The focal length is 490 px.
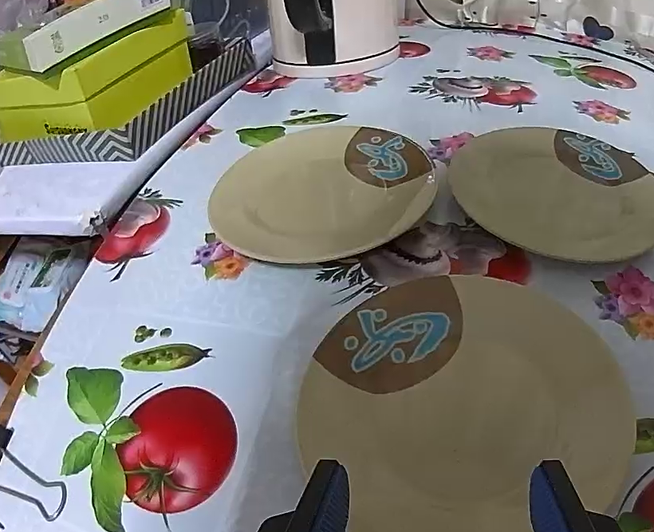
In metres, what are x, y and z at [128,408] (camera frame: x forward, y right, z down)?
(0.236, -0.107, 0.069)

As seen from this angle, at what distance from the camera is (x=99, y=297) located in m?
0.300

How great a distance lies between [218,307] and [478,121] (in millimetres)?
262

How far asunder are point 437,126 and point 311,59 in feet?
0.572

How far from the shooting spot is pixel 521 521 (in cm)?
15.8

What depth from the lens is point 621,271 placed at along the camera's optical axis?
0.250 metres

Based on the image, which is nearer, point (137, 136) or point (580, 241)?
point (580, 241)

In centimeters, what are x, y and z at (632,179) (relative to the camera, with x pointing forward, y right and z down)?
(29.0, 20.5, -6.8)

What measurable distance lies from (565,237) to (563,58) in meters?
0.371

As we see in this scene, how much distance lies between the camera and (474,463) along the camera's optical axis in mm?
182

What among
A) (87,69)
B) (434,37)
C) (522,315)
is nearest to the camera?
(522,315)

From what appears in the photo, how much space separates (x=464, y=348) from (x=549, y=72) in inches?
15.67

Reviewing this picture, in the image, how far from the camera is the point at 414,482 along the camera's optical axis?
0.590 ft

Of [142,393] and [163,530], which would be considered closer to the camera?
[163,530]

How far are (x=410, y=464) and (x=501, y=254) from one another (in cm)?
14.0

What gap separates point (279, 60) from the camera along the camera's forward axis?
508 millimetres

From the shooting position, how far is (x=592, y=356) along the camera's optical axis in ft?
0.655

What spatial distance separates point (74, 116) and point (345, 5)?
0.282m

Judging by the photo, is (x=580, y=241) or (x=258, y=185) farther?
(x=258, y=185)

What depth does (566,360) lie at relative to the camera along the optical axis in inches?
8.04

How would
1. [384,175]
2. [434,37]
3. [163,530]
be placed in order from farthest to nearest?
[434,37] → [384,175] → [163,530]

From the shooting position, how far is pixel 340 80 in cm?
47.9

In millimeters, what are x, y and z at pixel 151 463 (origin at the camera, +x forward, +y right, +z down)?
(211, -88, 88)
